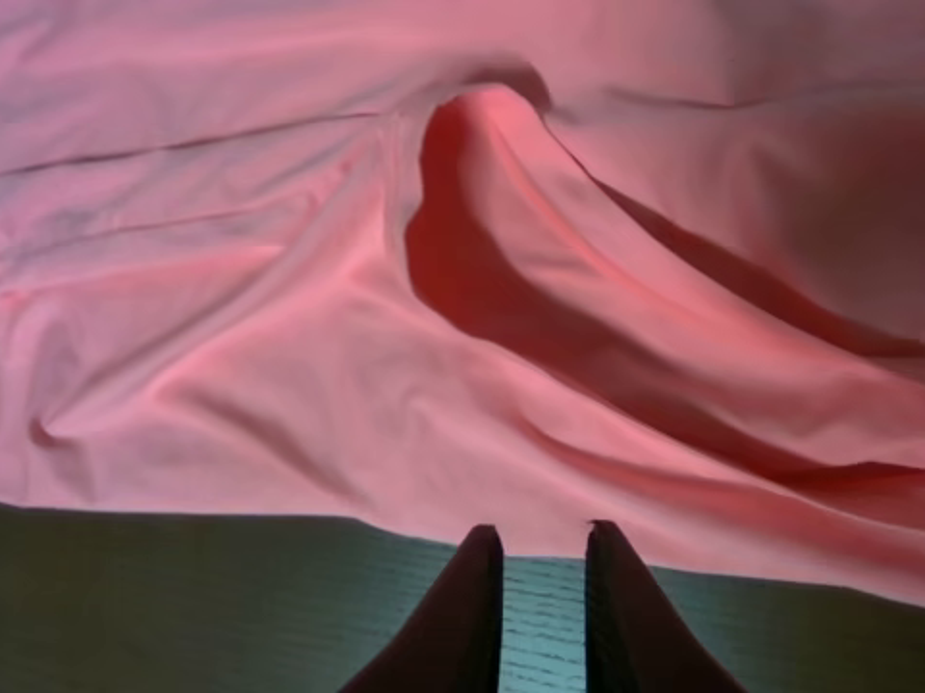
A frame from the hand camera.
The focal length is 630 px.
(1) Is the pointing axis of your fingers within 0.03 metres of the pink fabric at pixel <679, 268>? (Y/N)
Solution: N.
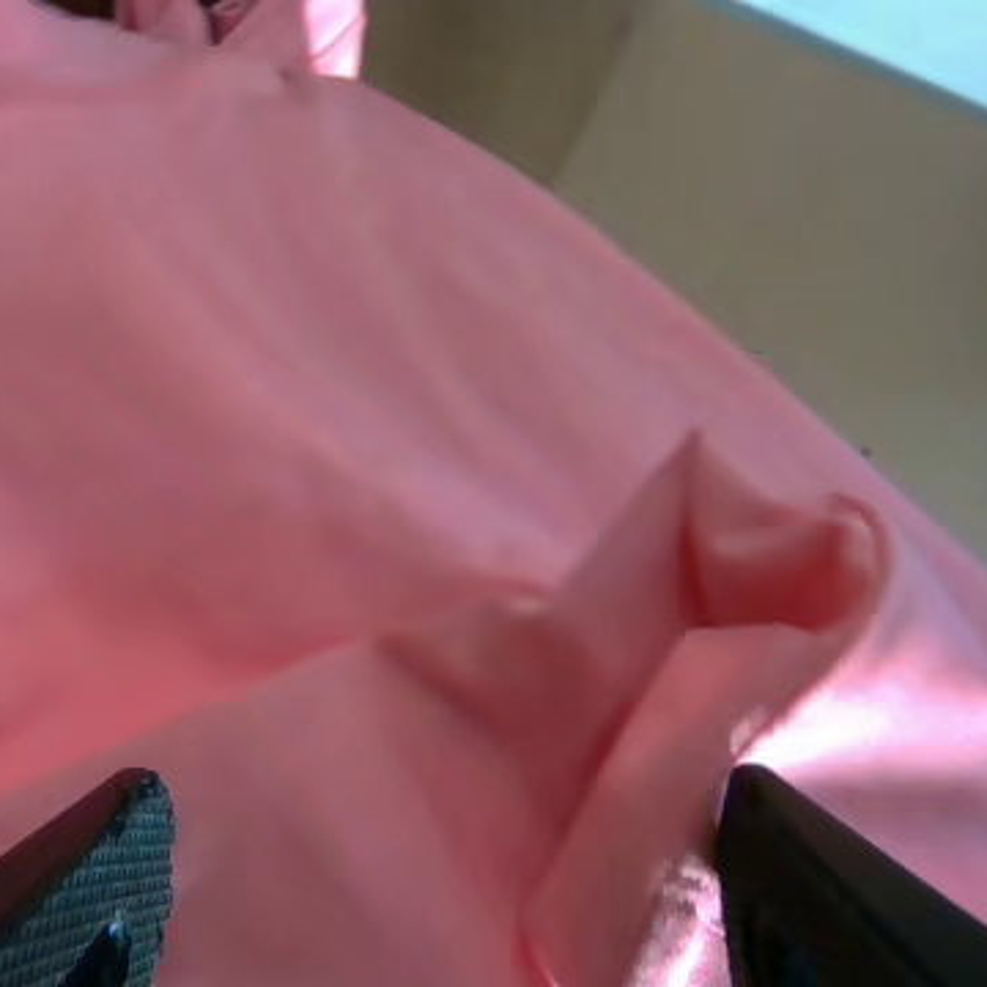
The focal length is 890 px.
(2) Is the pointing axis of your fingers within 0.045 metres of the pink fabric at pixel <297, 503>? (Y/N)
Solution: Y.
